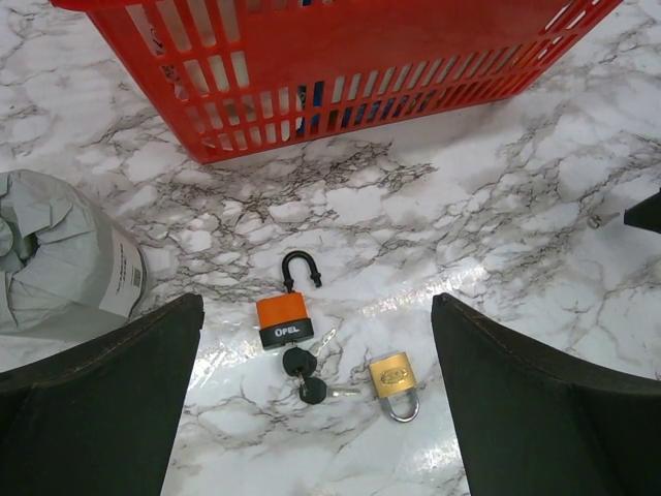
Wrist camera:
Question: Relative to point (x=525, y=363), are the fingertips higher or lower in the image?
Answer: In the image, the fingertips appear higher than point (x=525, y=363).

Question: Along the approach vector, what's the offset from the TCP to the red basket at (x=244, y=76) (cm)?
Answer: 20.2 cm from the fingertips.

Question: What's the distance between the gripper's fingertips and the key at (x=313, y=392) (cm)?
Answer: My estimate: 22.6 cm.

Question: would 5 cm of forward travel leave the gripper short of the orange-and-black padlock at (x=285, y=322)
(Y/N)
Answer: Y

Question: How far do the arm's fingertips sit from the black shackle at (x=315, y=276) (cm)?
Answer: About 23.0 cm.

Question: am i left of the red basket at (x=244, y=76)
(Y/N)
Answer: N

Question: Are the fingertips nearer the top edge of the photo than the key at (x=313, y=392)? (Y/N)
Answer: Y.

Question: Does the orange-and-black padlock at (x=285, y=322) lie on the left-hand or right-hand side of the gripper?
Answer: Left, I think.

